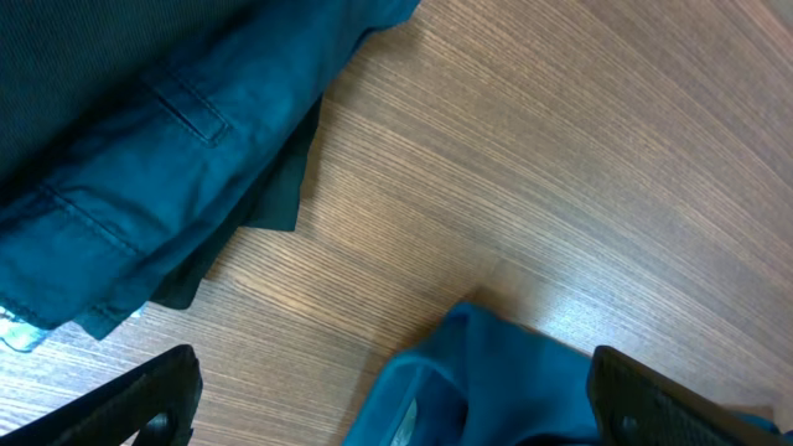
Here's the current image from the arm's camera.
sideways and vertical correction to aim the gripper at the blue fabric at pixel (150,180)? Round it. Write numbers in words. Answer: Ten centimetres left; two centimetres up
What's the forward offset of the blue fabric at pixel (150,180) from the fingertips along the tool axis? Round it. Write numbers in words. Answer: Eight centimetres
